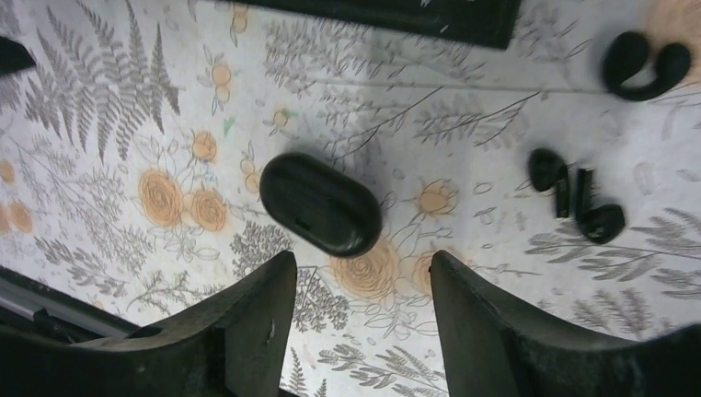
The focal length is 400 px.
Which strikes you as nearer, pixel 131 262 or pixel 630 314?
pixel 630 314

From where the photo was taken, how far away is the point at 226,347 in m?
0.077

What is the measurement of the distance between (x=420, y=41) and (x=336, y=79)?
4.4cm

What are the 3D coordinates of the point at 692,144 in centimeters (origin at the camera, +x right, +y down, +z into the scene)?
(12.4, -2.0, 13.9)

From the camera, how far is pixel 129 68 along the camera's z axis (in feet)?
0.811

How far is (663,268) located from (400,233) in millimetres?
111

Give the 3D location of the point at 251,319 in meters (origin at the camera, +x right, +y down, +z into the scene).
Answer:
(-0.023, 0.028, 0.093)

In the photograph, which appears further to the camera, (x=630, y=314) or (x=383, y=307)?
(x=383, y=307)

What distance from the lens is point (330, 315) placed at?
0.231 meters

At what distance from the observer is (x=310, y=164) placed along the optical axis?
193 millimetres

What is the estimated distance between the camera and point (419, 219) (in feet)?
0.630

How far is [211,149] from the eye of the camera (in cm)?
23.6

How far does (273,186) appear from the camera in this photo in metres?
0.197

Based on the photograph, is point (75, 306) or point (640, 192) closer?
point (640, 192)

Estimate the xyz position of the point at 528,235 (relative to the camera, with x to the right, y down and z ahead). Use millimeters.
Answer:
(79, 16, 172)

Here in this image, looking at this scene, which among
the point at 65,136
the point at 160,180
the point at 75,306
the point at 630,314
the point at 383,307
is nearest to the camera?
the point at 630,314

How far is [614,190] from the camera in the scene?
0.503ft

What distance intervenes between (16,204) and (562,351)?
42.7 cm

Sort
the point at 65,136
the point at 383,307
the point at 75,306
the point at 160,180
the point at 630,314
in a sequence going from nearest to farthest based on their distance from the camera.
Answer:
1. the point at 630,314
2. the point at 383,307
3. the point at 160,180
4. the point at 65,136
5. the point at 75,306

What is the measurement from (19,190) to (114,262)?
0.112 metres

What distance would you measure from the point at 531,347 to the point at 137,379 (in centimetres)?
5.5

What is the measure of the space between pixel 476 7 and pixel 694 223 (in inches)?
4.54

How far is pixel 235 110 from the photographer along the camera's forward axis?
0.222 meters
